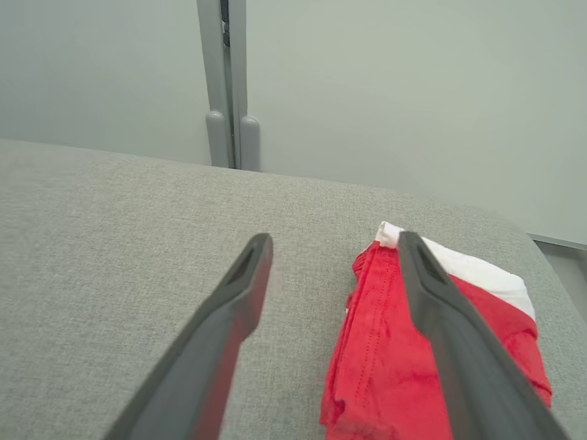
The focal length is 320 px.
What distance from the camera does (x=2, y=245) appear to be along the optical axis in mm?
265

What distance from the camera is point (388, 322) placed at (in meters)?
0.200

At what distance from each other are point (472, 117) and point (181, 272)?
60.9 cm

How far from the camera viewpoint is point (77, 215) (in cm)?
29.5

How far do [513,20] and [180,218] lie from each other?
58.7 cm

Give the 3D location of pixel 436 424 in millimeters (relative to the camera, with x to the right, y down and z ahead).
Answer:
(76, 109, 164)

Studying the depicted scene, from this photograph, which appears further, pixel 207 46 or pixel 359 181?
pixel 359 181

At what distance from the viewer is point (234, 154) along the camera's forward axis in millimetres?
765

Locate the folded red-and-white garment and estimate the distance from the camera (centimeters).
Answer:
(382, 372), 17.9 centimeters

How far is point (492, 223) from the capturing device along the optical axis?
366 millimetres

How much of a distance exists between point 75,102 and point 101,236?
0.571 meters

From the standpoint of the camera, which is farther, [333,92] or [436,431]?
[333,92]

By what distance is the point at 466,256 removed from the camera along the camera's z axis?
0.725 ft

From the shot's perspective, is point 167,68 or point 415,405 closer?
point 415,405

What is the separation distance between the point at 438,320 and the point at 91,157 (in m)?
0.403

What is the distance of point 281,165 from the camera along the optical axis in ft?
2.496

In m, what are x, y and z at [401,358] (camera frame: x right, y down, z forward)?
(0.065, 0.083, 0.186)

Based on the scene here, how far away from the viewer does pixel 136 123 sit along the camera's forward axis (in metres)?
0.717
